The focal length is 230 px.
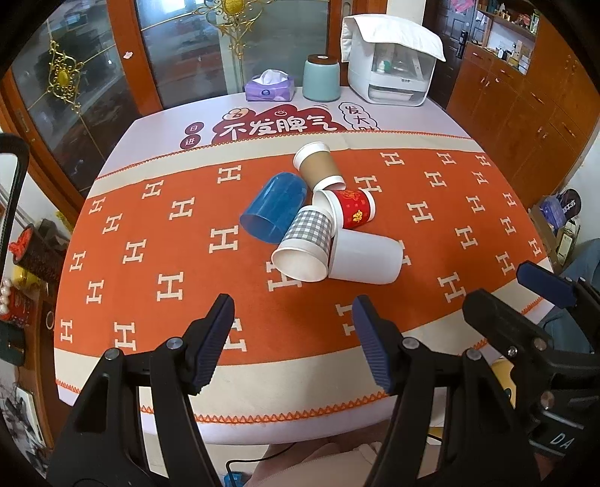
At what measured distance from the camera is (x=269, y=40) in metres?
0.56

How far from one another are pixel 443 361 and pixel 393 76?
739mm

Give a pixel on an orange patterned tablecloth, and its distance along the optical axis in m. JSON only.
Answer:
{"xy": [150, 240], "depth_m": 0.360}

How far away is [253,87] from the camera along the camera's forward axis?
58.2 centimetres

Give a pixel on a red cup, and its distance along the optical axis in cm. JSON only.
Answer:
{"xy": [351, 208], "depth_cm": 32.2}

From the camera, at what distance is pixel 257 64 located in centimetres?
63.8

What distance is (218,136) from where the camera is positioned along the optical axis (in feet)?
1.70

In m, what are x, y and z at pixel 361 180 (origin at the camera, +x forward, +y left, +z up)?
(0.432, -0.132, 0.111)

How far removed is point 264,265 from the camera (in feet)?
1.11

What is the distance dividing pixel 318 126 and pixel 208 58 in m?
0.48

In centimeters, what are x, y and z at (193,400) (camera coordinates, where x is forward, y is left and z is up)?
(22.9, 13.6, -22.1)

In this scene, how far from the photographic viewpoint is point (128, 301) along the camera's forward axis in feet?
0.98

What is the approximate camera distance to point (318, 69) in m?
0.53

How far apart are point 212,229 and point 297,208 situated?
0.485ft

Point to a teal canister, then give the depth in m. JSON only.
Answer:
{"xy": [321, 79], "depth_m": 0.552}

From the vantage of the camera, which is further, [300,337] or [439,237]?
[439,237]

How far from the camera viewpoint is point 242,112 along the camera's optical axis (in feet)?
1.92

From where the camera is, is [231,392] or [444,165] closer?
[231,392]

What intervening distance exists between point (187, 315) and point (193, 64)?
30.43 inches

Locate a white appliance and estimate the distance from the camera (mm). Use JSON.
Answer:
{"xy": [392, 64], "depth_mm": 511}

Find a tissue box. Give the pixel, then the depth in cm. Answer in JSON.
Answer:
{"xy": [268, 88], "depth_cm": 58.0}

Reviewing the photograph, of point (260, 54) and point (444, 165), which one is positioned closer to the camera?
point (444, 165)

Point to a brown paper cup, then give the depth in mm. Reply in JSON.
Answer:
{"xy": [317, 165], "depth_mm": 367}
